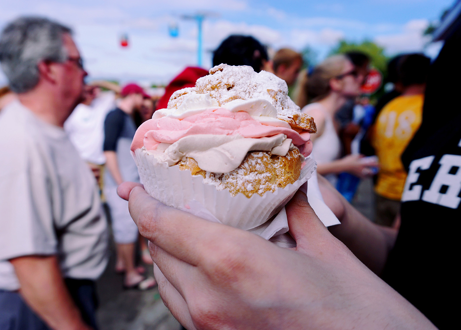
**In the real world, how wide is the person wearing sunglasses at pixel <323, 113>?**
roughly 0.35 metres

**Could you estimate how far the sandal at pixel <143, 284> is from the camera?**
Roughly 2.16 metres.

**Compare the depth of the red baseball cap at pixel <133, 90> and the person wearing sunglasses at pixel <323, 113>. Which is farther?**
The red baseball cap is further away.

